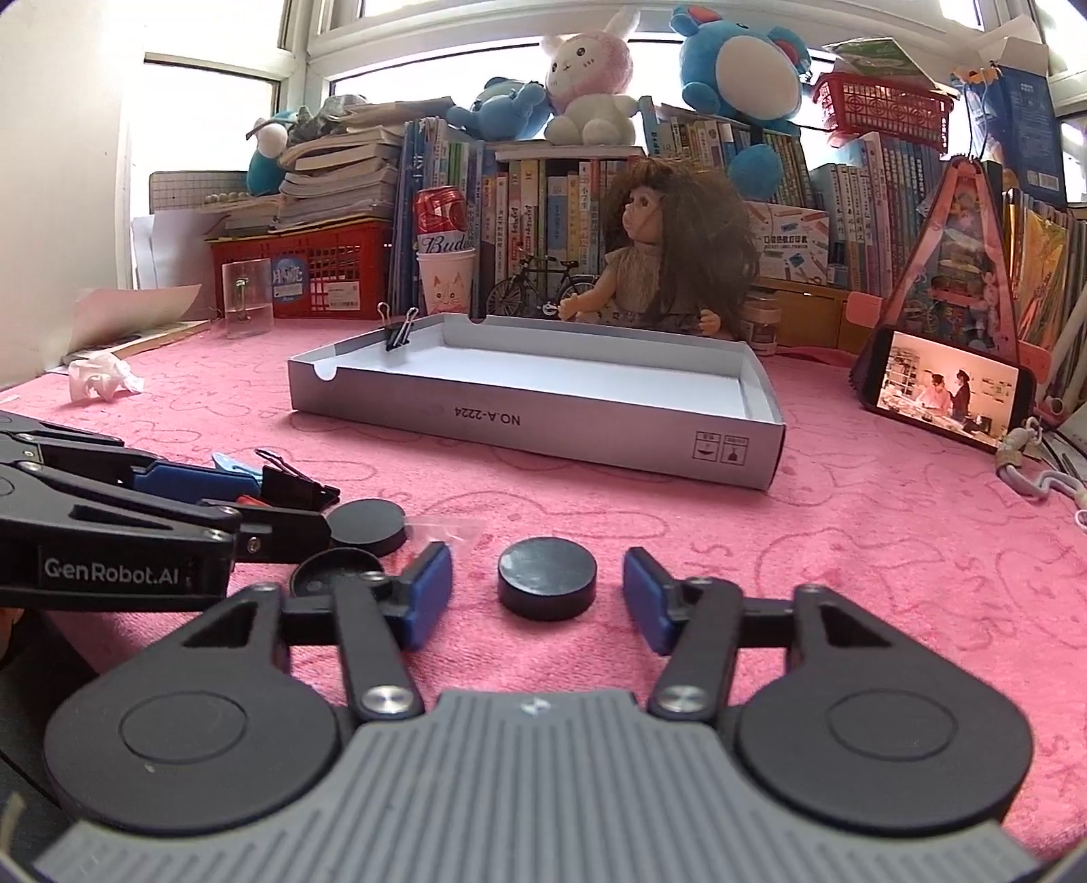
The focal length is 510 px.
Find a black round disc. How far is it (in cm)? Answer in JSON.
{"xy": [545, 574], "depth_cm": 16.1}
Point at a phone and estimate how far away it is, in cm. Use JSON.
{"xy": [964, 394], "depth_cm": 31.4}
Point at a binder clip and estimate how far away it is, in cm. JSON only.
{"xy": [398, 332], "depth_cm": 42.2}
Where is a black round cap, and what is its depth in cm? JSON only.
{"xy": [314, 577], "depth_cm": 15.4}
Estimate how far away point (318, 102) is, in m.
0.864
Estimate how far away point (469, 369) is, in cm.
43.2
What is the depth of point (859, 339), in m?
0.537
